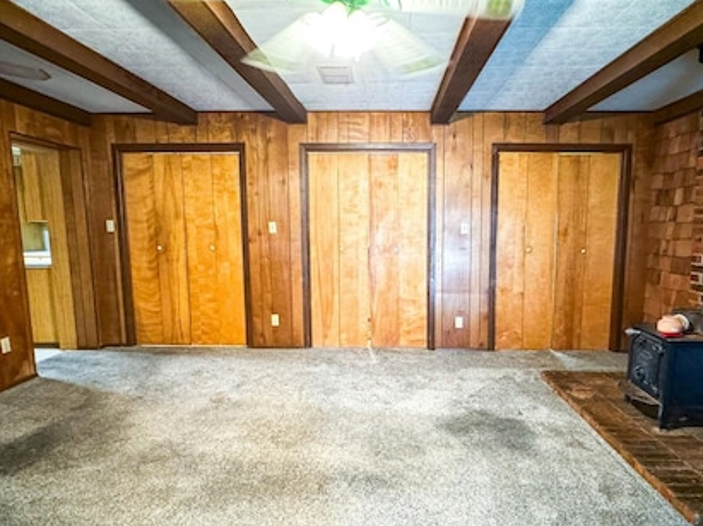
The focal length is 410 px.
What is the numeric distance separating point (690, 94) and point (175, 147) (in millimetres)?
4654

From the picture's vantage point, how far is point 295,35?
2421 mm

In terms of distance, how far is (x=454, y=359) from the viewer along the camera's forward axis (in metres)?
3.81

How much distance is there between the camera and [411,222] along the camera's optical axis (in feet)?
13.6

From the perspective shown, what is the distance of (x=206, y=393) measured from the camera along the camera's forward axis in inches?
122

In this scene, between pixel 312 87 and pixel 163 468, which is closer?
pixel 163 468

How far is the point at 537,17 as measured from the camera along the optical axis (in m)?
2.18

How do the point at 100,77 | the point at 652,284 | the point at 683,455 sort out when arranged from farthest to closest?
the point at 652,284
the point at 100,77
the point at 683,455

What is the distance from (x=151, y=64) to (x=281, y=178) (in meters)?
1.49

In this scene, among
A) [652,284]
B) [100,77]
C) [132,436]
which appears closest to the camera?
[132,436]

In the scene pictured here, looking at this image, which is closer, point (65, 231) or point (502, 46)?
point (502, 46)

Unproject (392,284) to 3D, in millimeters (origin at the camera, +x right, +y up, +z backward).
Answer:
(437, -232, -4209)

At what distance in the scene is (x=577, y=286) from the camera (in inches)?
157

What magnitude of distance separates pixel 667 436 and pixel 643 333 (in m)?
0.59

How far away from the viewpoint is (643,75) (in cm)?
273

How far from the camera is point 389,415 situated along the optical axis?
105 inches

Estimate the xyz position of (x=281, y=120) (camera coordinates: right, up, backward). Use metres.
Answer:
(-0.67, 1.38, -4.18)

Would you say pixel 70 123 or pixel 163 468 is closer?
pixel 163 468

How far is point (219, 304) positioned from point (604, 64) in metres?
3.95

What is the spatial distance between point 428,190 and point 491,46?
1826 millimetres

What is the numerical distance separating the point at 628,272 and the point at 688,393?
2008mm

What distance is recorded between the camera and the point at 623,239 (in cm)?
391

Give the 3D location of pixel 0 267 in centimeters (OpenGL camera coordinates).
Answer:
(-267, -5, -334)
